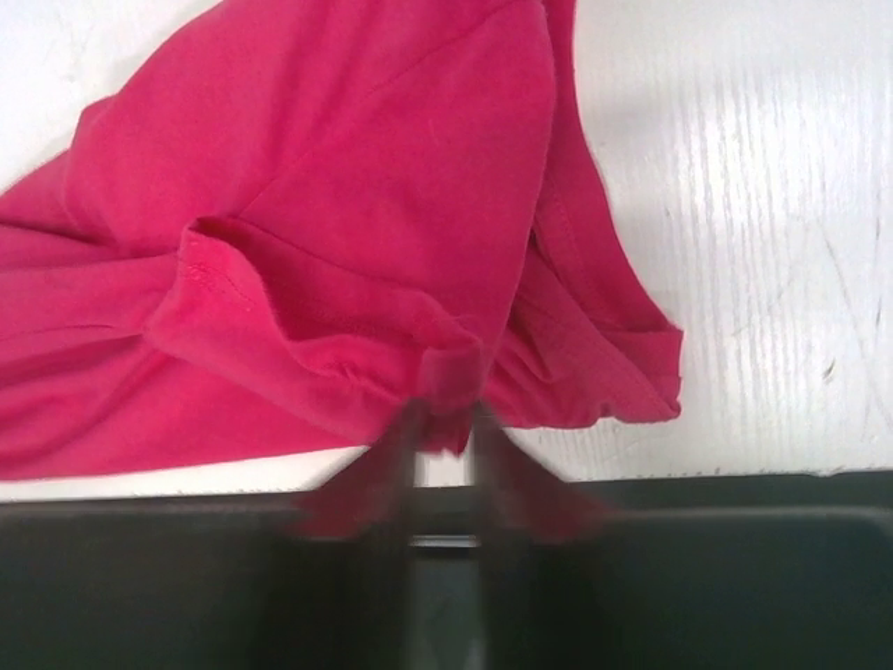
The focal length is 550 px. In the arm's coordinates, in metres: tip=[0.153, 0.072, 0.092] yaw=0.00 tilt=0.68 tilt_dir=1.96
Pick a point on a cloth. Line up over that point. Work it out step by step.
Cloth: at (332, 212)
Where the gripper would land: (487, 354)
Gap right in the picture: about -0.066 m
Gap up in the picture: about 0.049 m
Picture right, in the arm's axes = (cos(yaw), sin(yaw)) = (cos(0.00), sin(0.00)) = (1.000, 0.000)
Picture up, in the arm's axes = (-sin(yaw), cos(yaw)) = (0.000, 1.000)
Move = gap right * picture right + gap up * picture up = -0.066 * (1.000, 0.000) + 0.049 * (0.000, 1.000) = (-0.066, 0.049) m
New position = tip + move = (0.153, 0.072) + (-0.066, 0.049) = (0.087, 0.121) m
Length of the move = sqrt((-0.066)^2 + 0.049^2) = 0.082 m
Lined up to begin with (within 0.02 m)? 0.082 >= 0.02, so no
